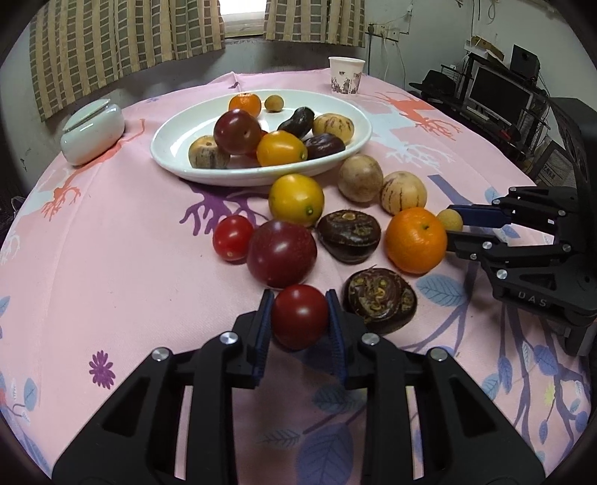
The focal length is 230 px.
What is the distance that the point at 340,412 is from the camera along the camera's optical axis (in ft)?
0.30

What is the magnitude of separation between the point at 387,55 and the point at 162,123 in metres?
1.24

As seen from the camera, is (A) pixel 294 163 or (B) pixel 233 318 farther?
(A) pixel 294 163

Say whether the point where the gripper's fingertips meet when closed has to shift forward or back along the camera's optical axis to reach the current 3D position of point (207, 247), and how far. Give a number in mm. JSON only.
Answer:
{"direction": "forward", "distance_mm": 25}

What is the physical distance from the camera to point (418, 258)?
0.13m

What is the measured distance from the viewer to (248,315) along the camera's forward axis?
0.320ft

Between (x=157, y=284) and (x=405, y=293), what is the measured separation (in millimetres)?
156

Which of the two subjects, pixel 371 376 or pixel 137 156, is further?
pixel 137 156

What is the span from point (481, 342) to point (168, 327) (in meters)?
0.21

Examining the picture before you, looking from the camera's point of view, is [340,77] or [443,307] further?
[340,77]

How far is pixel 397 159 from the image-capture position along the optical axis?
0.795 feet

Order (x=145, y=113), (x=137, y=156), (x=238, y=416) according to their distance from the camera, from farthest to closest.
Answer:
(x=145, y=113) → (x=137, y=156) → (x=238, y=416)

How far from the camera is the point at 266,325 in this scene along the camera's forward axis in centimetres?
9.3

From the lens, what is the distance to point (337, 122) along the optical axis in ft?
0.69

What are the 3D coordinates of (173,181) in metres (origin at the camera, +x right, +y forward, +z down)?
(-0.114, 0.183, -0.051)

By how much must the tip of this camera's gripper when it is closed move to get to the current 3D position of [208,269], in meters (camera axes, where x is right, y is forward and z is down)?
(-0.060, 0.013, -0.013)

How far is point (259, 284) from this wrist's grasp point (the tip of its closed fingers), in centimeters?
2.6

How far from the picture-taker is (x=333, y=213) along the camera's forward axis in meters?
0.16

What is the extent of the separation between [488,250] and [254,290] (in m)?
0.15

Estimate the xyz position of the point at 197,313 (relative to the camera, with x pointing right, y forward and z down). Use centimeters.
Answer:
(-6.1, 12.3, 4.6)

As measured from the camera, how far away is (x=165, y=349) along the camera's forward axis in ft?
0.22

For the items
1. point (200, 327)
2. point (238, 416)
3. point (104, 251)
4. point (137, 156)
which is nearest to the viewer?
point (238, 416)

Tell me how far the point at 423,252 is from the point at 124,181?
298 mm

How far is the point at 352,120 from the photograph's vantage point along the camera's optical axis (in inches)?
10.19

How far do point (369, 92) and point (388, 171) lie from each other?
1.071 feet

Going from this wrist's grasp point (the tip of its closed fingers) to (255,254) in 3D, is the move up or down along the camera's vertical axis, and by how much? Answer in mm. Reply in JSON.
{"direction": "up", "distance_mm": 25}

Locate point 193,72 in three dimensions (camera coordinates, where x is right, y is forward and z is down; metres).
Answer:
(-0.449, 0.715, -0.703)
